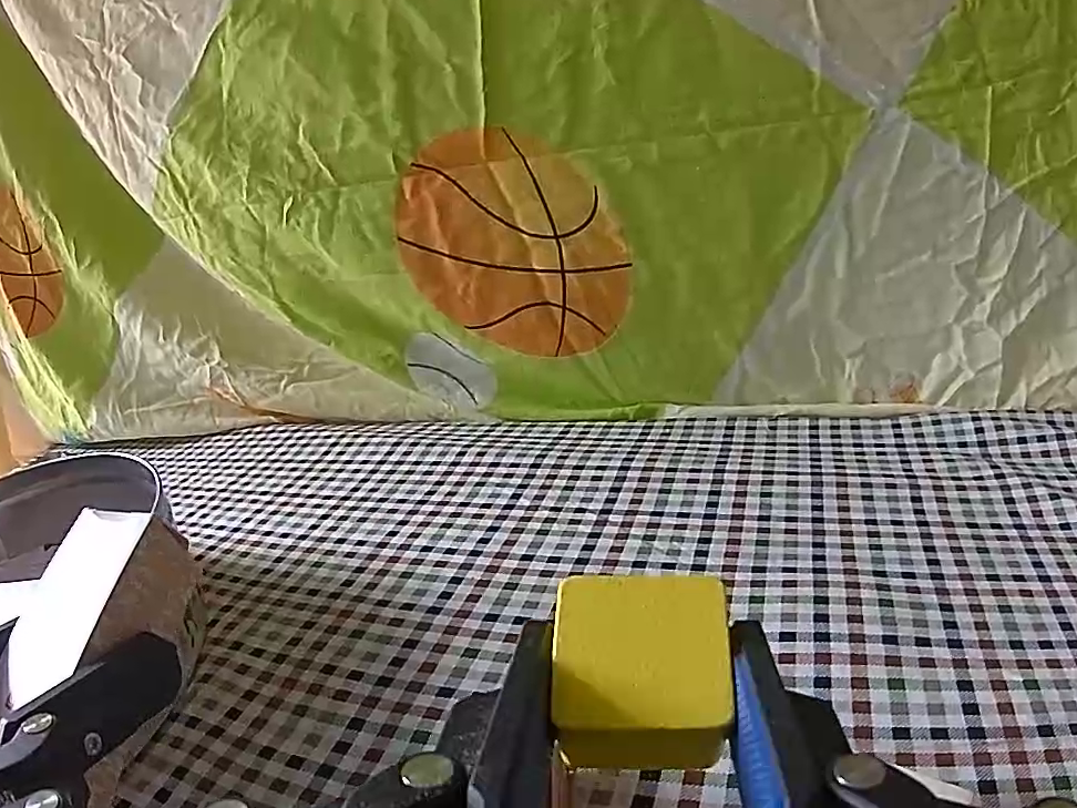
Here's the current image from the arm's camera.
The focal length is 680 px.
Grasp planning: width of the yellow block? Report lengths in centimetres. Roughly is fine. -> 3 centimetres.
